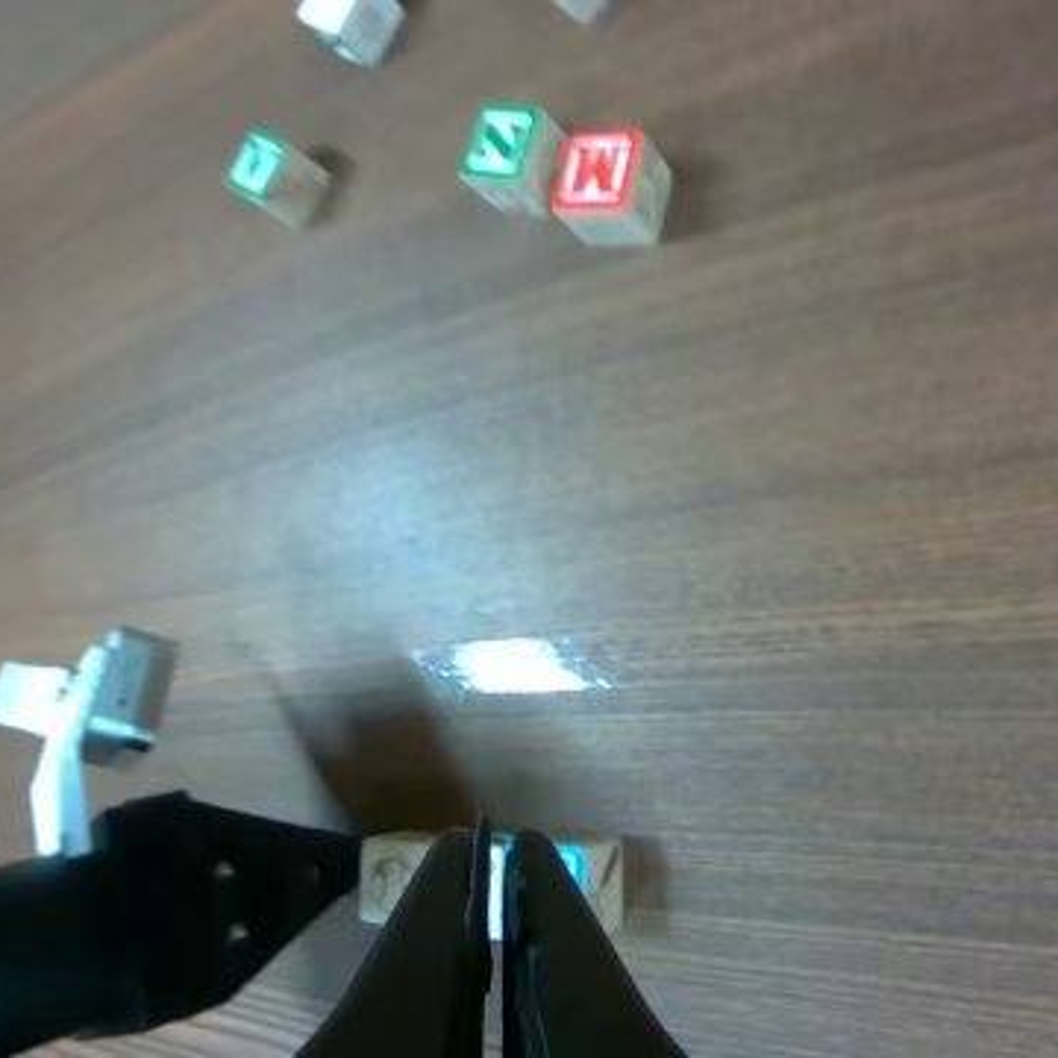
Q1. Pick the farther one: the small wooden cube located at (x=277, y=177) or the pale wooden cube located at (x=615, y=174).
A1. small wooden cube

Q2. i wonder if the pale wooden cube located at (x=615, y=174) is wider than 3 centimetres
(Y/N)
A2. Y

